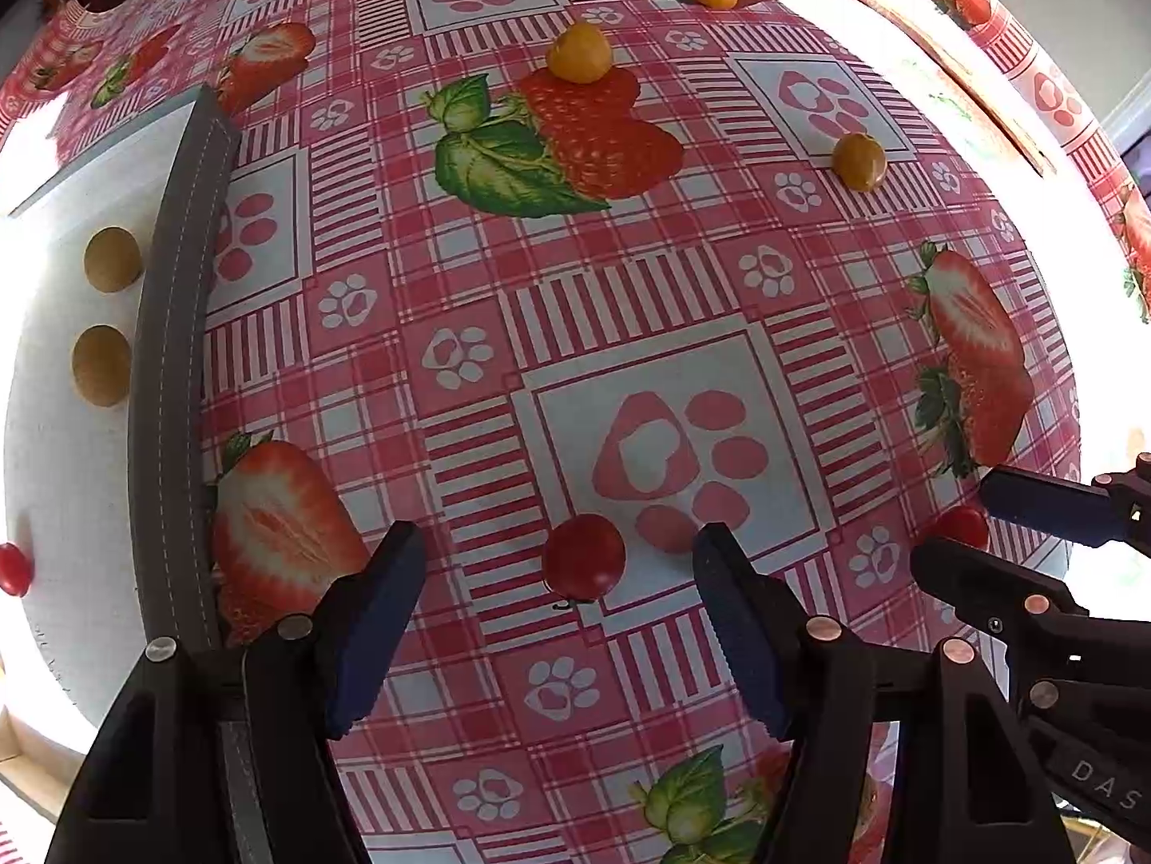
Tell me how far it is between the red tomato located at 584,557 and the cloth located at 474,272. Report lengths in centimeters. Looks like 9 centimetres.
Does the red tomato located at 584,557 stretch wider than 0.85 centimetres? Yes.
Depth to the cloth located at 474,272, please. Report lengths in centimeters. It's 14 centimetres away.
